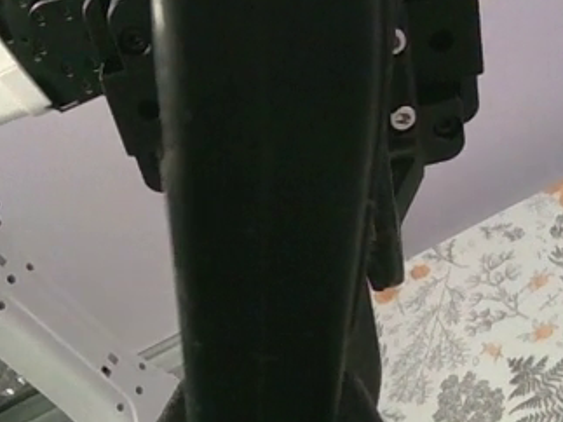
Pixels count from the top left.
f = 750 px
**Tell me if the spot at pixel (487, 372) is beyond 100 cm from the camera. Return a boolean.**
false

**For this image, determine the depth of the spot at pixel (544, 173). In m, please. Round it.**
It's 0.81 m away.

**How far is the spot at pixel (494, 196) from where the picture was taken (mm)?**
Looks like 822 mm.

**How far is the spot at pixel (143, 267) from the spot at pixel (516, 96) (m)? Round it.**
0.46 m

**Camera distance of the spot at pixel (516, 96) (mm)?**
Roughly 764 mm from the viewpoint.

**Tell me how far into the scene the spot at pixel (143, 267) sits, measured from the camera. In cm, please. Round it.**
That's 88 cm.

